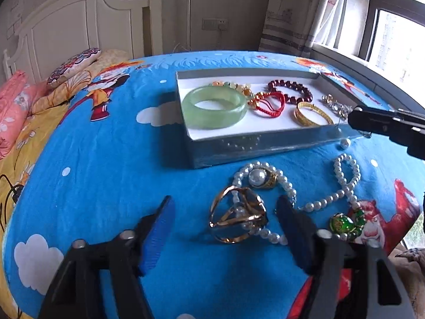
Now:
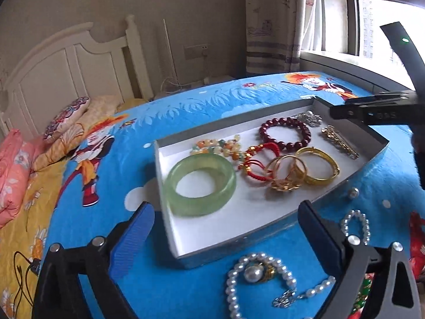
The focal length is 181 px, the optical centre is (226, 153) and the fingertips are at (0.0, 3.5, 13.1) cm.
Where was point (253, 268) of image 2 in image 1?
[258, 170]
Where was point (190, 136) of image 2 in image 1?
[208, 75]
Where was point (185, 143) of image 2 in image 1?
[202, 80]
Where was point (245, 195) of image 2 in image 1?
[252, 122]
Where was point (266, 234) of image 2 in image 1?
[269, 147]
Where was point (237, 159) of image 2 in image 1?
[248, 96]
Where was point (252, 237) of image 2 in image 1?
[257, 146]
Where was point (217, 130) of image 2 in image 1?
[232, 77]
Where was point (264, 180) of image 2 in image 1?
[270, 114]
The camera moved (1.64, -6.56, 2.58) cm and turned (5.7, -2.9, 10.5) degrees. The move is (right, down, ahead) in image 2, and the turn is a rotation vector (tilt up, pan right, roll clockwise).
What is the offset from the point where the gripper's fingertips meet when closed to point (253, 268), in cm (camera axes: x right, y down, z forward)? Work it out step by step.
Same point in image 1: (258, 170)
Lens distortion: too large to triangulate
Depth ≈ 11.8 cm
Right of the camera ≈ 2.1 cm
Down from the camera ≈ 8.8 cm
From the fingertips = (right, down, depth) − fingertips = (2.1, 8.8, 11.8) − (0.0, 3.5, 13.1) = (2.1, 5.3, -1.3) cm
Between the fingers? no
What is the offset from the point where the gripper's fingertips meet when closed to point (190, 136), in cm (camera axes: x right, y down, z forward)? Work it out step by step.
Same point in image 1: (208, 75)
Lens distortion: too large to triangulate
Depth ≈ 25.2 cm
Right of the camera = (x − centre x) × depth / focal length = (190 − 226) × 25.2 / 181 = -5.0 cm
Down from the camera = (y − centre y) × depth / focal length = (136 − 153) × 25.2 / 181 = -2.4 cm
From the fingertips = (right, down, depth) − fingertips = (-5.0, -2.4, 25.2) − (0.0, 3.5, 13.1) = (-5.0, -5.9, 12.1) cm
Between the fingers? no
